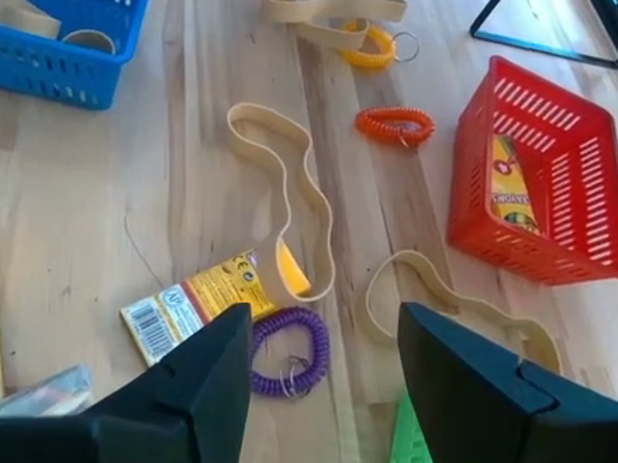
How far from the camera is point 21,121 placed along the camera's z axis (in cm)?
25.5

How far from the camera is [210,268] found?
0.257 m

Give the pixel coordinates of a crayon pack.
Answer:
(204, 310)

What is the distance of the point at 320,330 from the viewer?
25.8 cm

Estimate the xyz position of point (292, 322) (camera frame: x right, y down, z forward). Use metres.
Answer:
(-0.010, 0.052, 0.256)

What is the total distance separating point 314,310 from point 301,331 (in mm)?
16

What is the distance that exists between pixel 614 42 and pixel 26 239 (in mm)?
646

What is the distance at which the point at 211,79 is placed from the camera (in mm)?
318

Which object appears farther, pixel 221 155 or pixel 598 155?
pixel 598 155

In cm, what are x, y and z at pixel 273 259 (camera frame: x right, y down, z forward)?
(-1.9, 1.5, 24.2)

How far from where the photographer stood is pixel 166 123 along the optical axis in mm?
289

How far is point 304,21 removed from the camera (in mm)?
355

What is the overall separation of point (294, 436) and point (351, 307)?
0.082 meters

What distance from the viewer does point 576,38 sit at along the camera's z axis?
530 millimetres

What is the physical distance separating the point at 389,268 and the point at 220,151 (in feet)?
0.438

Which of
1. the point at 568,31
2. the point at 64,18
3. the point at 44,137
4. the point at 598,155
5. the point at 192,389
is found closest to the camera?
the point at 192,389

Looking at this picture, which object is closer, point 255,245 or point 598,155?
point 255,245

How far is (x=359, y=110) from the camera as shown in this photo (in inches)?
13.98
